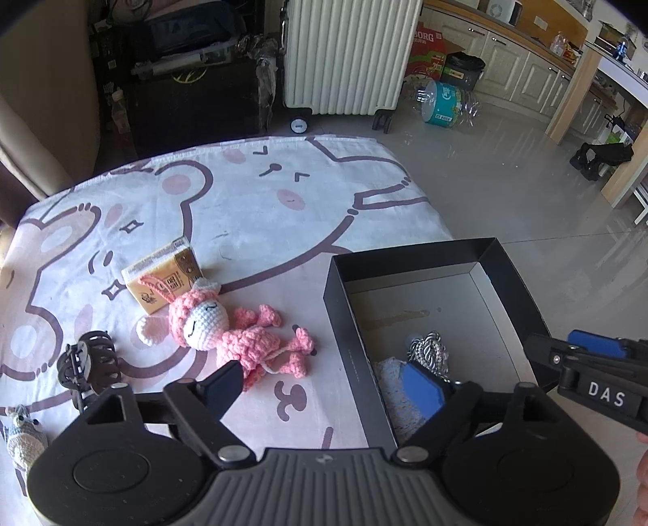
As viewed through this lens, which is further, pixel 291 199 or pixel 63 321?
pixel 291 199

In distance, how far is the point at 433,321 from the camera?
31.5 centimetres

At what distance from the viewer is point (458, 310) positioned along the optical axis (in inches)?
12.87

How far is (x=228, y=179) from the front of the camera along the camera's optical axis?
404 millimetres

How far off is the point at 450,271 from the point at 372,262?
0.399ft

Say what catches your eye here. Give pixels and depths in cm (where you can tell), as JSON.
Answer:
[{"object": "pink crocheted doll", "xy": [227, 332], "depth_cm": 25.1}, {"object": "desk", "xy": [243, 202], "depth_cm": 38.0}, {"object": "small grey knitted toy", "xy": [20, 437]}, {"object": "black box", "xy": [348, 344], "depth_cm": 25.0}, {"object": "small yellow carton", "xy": [162, 279], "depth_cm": 26.0}, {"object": "silver twisted cord", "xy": [429, 352]}]

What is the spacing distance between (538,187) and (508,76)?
2.987ft

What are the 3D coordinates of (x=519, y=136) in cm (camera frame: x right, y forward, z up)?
(97.4, 110.7, 79.5)

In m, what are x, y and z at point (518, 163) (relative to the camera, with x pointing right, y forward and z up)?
(0.769, 0.926, 0.526)

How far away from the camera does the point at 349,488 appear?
5.0 centimetres

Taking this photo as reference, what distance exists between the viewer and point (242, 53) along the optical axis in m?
0.609

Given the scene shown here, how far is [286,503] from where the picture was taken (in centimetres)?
4.6

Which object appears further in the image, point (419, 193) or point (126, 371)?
point (419, 193)

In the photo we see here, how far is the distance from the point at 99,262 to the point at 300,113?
0.701m

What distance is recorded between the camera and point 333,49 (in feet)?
1.973

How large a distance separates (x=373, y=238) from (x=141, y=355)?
0.298 metres

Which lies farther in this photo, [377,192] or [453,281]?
[377,192]

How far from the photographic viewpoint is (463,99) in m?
0.836
